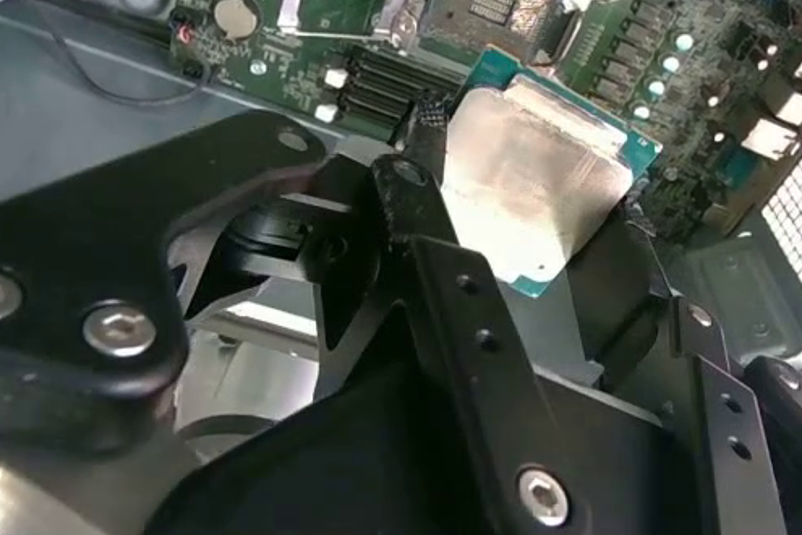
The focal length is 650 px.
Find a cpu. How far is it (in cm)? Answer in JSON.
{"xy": [530, 179], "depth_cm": 14.5}
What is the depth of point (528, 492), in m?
0.061
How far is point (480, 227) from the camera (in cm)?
14.6
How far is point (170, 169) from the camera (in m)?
0.084
